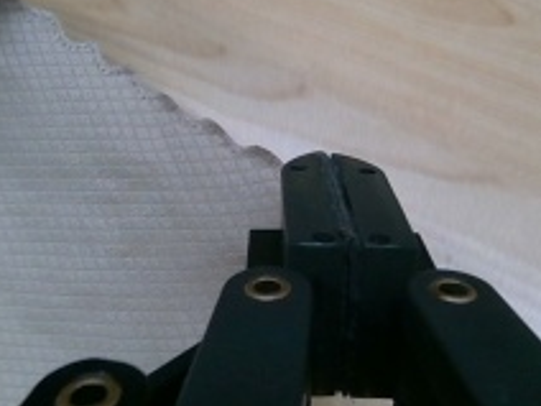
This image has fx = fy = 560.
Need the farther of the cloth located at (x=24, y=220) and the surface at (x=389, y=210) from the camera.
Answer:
The cloth located at (x=24, y=220).
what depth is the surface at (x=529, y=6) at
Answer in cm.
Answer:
18.9 centimeters.
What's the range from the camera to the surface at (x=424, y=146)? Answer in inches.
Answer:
6.6 inches.
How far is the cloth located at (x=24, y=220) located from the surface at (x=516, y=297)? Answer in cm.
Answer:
13.3 centimeters.
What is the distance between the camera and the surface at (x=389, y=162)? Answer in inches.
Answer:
6.5 inches.
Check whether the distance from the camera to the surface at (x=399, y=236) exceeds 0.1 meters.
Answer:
No.
